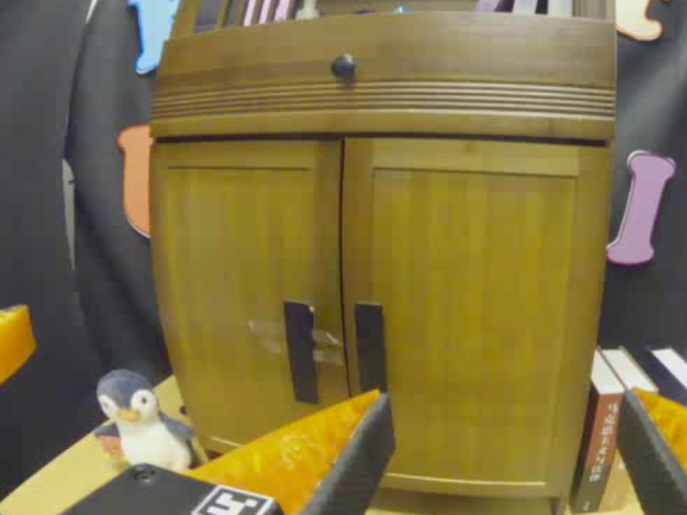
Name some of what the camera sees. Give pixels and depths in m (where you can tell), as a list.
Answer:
- brown wooden shoe cabinet (385, 132): 0.442 m
- small toy penguin (143, 423)

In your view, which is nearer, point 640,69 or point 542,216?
point 542,216

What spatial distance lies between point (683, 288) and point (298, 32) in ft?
3.421

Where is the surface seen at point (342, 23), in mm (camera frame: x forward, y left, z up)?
(437, 22, 288)

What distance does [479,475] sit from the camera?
51.7cm

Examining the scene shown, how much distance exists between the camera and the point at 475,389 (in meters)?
0.479

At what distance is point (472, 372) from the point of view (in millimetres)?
474

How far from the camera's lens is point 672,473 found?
79 mm

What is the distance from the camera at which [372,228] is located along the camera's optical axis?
0.471m

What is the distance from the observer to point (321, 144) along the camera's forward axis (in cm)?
47.1

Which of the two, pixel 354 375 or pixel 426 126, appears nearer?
pixel 426 126

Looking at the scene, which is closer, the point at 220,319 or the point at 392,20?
the point at 392,20

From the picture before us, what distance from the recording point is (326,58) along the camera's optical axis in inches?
17.65

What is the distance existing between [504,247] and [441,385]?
0.199 meters

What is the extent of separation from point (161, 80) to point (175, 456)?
63.2 cm

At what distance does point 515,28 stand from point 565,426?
20.58 inches

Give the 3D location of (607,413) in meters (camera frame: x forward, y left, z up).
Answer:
(0.457, -0.311, -0.235)

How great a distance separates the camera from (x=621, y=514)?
1.587ft
